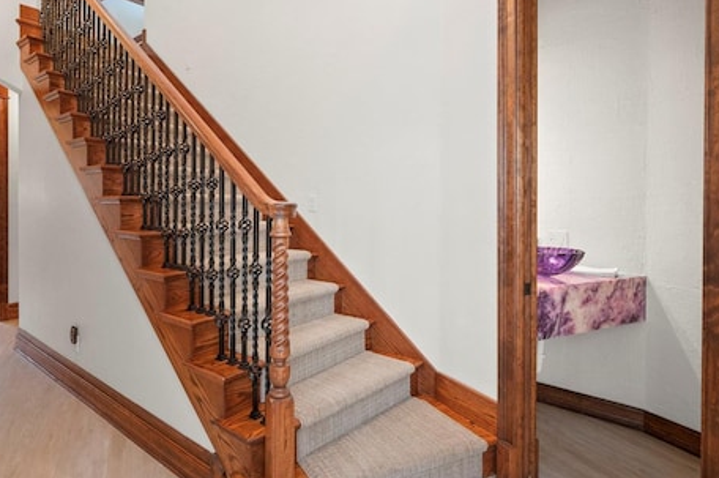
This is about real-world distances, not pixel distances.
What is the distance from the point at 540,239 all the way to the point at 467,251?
3.52 ft

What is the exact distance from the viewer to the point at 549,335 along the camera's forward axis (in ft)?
7.89

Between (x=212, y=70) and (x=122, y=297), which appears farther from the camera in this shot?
(x=212, y=70)

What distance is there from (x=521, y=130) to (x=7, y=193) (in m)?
5.16

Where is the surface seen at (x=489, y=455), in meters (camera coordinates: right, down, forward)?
(0.55, 0.92, 2.16)

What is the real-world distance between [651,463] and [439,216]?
1.51 meters

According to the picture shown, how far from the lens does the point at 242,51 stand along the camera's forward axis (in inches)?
136

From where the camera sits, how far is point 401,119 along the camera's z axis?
2.50 m

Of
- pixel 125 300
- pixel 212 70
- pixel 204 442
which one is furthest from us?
pixel 212 70

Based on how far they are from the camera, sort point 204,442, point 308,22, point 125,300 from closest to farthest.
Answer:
point 204,442 < point 125,300 < point 308,22

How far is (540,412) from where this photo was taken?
118 inches

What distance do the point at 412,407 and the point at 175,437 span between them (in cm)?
112

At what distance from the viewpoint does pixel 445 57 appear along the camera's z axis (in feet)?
7.44

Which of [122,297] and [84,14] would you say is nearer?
[122,297]

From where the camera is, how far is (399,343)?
8.68ft

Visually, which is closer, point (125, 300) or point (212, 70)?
point (125, 300)

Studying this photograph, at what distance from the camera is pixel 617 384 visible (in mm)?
2848

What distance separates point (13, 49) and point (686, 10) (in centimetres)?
473

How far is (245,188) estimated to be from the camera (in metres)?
1.79

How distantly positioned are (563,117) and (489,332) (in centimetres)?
155

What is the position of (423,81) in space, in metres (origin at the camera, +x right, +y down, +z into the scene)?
(0.31, -0.79, 2.37)

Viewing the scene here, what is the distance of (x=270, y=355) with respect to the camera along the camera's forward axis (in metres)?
1.81

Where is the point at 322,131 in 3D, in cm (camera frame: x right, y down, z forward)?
(-24, -68, 295)
